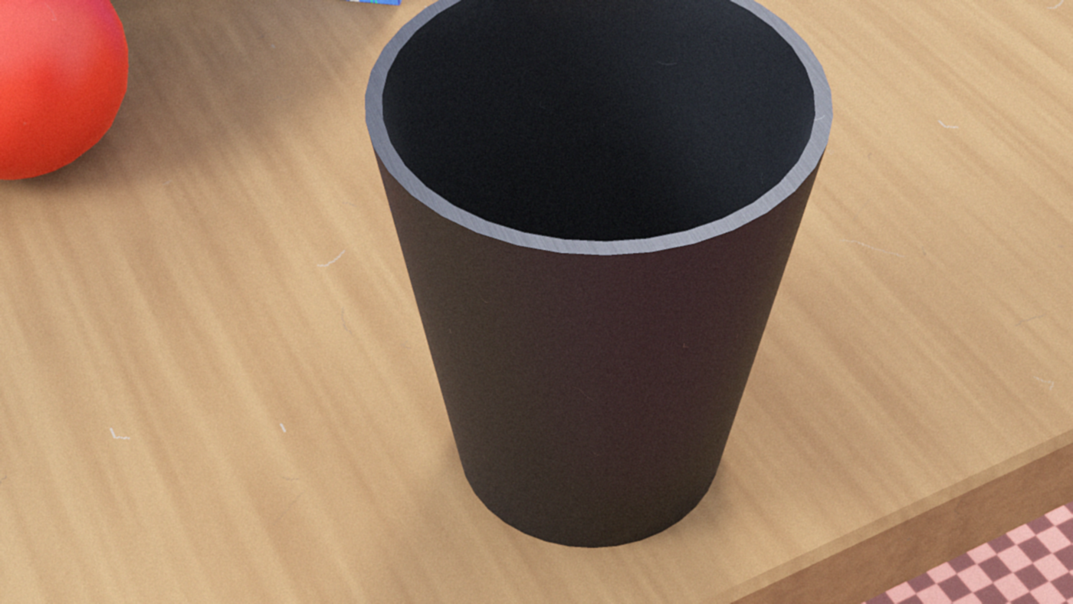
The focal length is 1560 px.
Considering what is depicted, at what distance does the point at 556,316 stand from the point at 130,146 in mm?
194

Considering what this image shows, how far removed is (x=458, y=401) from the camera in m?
0.300

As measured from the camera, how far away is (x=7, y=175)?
385mm

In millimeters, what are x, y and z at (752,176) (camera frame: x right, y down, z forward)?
(42, -24, 303)

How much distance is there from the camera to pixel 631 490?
0.994 ft

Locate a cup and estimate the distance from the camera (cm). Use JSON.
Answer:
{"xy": [595, 150], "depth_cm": 32.3}

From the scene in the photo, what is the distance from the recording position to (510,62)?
0.306m

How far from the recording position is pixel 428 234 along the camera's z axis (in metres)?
0.259

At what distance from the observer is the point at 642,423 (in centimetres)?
28.4

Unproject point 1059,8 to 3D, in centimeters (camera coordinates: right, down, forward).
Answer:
(15.1, -8.5, 45.1)

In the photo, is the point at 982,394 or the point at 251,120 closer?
the point at 982,394

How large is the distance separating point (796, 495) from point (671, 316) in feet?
0.281

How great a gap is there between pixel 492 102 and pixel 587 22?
0.96 inches

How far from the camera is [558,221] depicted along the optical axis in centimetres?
33.3

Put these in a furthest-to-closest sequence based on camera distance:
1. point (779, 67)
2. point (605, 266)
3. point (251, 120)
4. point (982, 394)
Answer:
point (251, 120) → point (982, 394) → point (779, 67) → point (605, 266)

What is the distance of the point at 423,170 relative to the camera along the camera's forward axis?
11.73 inches

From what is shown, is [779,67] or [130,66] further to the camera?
[130,66]
